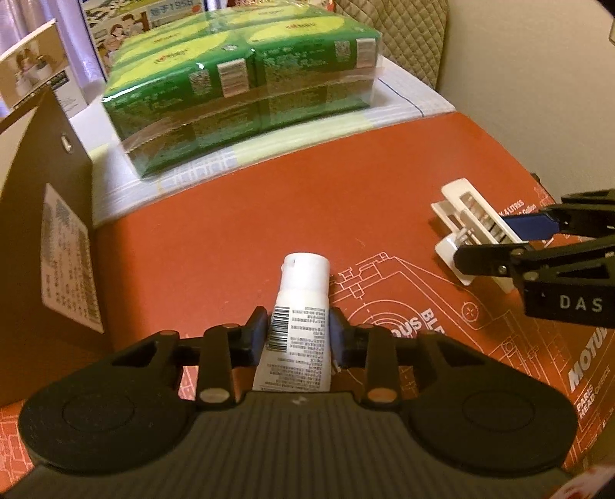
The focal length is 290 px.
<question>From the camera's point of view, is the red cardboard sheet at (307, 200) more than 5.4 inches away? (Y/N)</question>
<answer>Y.</answer>
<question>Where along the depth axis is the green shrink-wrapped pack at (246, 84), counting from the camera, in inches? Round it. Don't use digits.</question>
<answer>Nine inches.</answer>
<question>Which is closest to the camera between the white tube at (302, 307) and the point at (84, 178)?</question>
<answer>The white tube at (302, 307).</answer>
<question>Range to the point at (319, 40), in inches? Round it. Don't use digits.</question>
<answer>Eight inches.</answer>
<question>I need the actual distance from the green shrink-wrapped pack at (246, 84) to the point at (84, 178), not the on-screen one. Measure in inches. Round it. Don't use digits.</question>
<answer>Seven inches.</answer>
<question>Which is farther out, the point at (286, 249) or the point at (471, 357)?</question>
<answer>The point at (286, 249).</answer>
